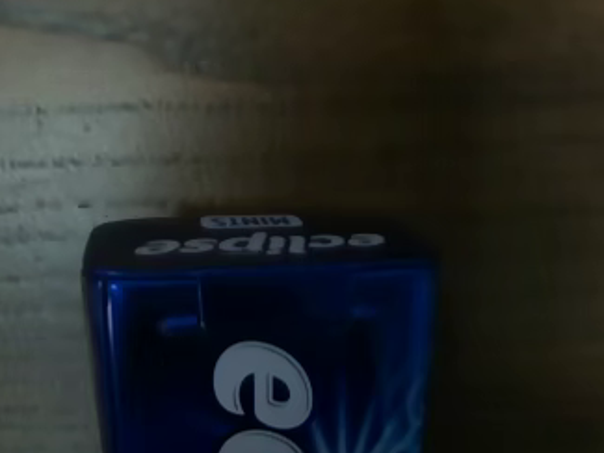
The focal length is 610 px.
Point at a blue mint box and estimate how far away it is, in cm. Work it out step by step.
Pixel: (268, 414)
Edge pixels: (101, 416), (422, 416)
Apparent size = 422 - 101 = 321 px
Physical size ~ 3.6 cm
Distance from the camera = focal length * physical size / apparent size = 610 * 3.6 / 321 = 6.8 cm
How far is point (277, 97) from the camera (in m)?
0.088
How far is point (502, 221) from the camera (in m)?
0.093
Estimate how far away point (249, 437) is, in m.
0.067
